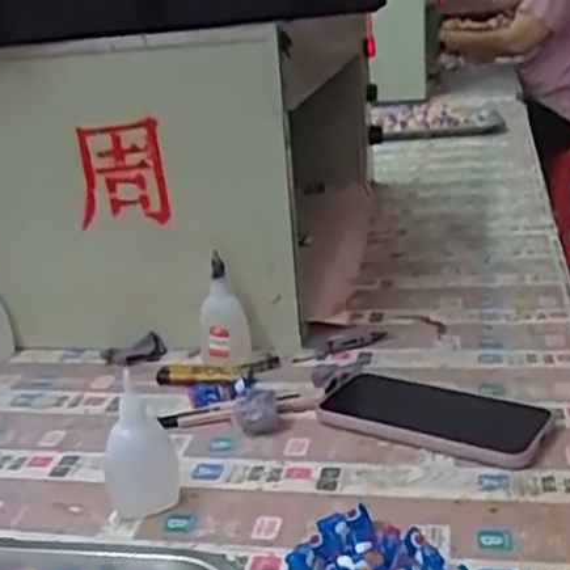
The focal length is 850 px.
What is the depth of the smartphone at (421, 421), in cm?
61.2
